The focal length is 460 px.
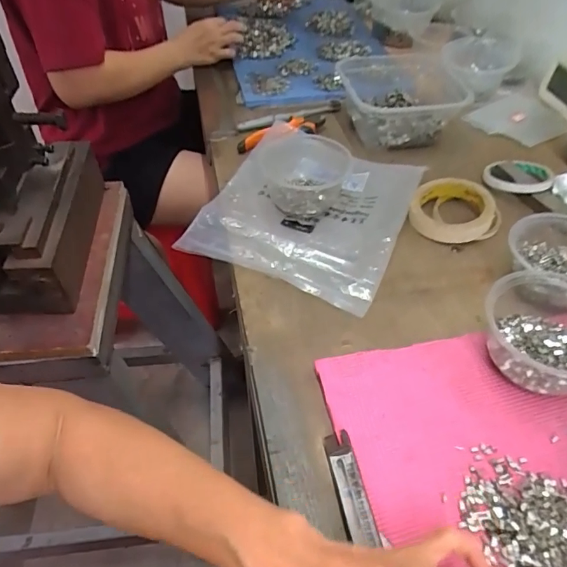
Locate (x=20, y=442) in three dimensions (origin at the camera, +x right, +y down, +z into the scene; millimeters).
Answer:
(-166, 100, 288)

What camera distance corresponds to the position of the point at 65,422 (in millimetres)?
324

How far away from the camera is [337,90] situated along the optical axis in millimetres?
764

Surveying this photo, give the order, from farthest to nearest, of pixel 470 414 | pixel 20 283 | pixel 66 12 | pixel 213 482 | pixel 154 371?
pixel 154 371 → pixel 66 12 → pixel 20 283 → pixel 470 414 → pixel 213 482

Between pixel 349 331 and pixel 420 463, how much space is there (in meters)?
0.141

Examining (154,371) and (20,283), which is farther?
(154,371)

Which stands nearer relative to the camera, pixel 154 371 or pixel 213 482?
pixel 213 482

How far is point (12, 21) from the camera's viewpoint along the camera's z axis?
72.7cm

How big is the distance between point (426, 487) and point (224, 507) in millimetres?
162

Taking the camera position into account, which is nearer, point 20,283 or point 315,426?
point 315,426

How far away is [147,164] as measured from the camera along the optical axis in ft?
2.782

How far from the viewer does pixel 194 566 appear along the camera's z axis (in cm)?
90.4

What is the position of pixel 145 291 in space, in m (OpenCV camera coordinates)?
(-0.248, 0.014, 0.819)

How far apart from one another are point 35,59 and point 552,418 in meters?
0.845

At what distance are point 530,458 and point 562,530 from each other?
5.4 centimetres

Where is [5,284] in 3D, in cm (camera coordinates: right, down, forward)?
(-29.0, 0.1, 47.7)

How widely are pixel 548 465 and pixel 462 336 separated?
13.1 cm

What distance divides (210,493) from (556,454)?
0.279 meters

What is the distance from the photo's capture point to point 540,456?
14.55 inches

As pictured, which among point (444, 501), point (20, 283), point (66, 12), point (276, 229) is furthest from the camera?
point (66, 12)

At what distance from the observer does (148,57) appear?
2.533 feet

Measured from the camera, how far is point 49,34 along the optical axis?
0.684 m

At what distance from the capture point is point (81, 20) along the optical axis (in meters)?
0.657
